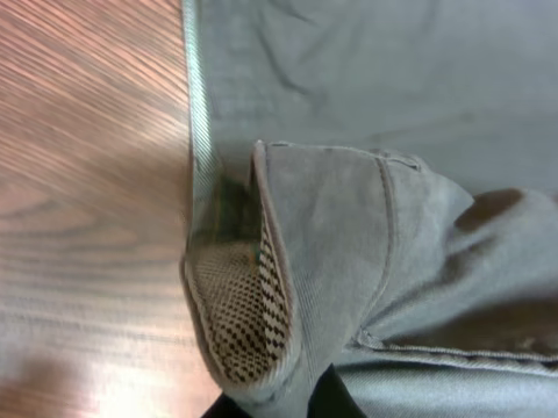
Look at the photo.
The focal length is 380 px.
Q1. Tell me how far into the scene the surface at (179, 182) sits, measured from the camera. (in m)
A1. Roughly 0.267 m from the viewpoint.

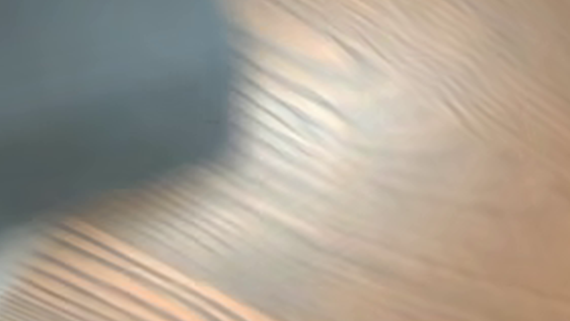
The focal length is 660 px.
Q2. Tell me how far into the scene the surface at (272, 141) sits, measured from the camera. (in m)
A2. Roughly 0.300 m from the viewpoint.

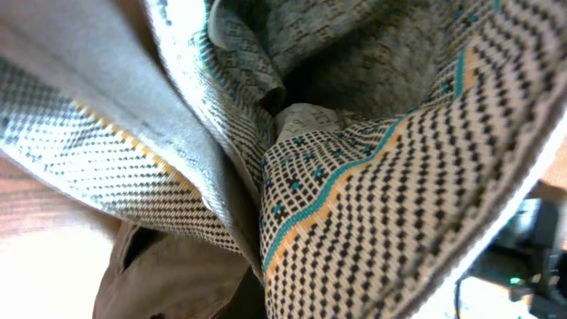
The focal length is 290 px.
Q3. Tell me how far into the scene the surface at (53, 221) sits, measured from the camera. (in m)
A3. Roughly 0.229 m from the viewpoint.

